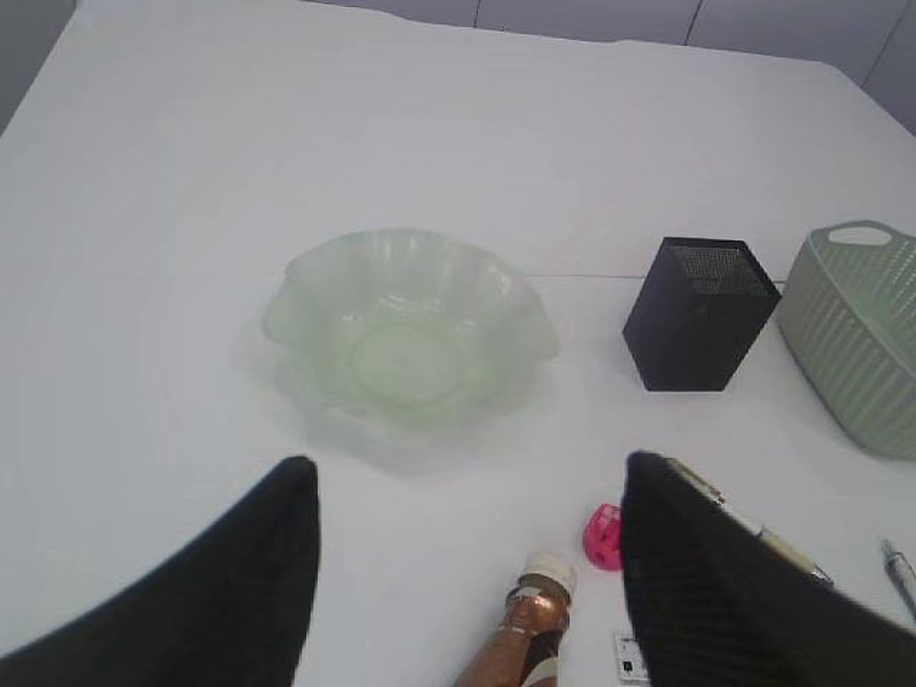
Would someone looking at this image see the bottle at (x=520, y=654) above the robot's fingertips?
No
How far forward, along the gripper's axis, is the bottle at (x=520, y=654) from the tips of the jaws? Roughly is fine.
0.17 metres
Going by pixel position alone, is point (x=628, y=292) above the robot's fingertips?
Yes
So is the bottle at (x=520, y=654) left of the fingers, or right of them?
Right
